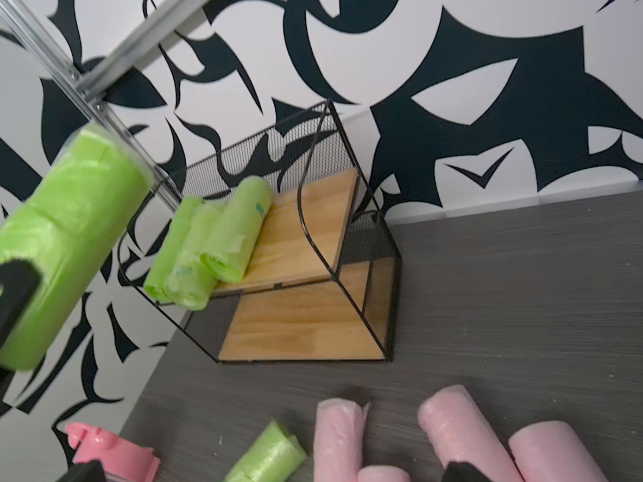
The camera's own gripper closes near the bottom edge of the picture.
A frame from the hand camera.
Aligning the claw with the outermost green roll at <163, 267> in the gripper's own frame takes 6.0 inches to the left and 4.5 inches down.
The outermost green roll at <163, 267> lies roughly 15.9 inches from the fingertips.
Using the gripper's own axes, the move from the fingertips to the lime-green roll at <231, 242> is 2.2 inches to the left, 2.7 inches down and 12.5 inches forward.
